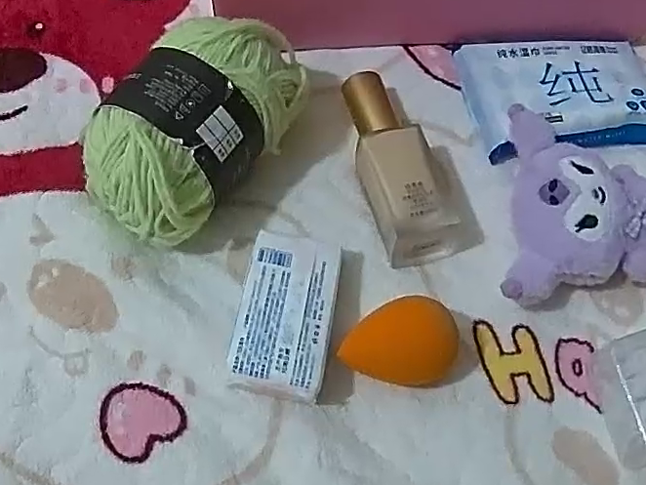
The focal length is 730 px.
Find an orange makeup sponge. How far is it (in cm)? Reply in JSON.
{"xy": [405, 343], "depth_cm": 31.1}
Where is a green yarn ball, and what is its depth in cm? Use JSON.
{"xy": [150, 184], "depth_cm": 31.4}
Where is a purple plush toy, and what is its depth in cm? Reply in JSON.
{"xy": [584, 220], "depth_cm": 32.6}
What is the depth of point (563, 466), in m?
0.316
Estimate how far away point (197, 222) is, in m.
0.338
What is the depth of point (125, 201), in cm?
32.7
